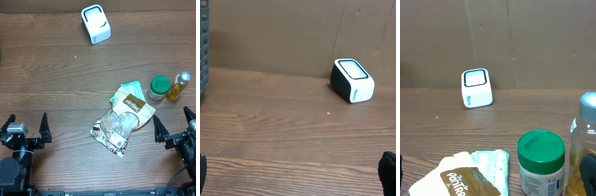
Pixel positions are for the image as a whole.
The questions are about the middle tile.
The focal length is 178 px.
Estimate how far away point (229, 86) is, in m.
0.504
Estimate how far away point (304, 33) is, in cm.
56.1
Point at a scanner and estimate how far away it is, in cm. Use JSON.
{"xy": [352, 81], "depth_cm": 47.5}
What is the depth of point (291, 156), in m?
0.309
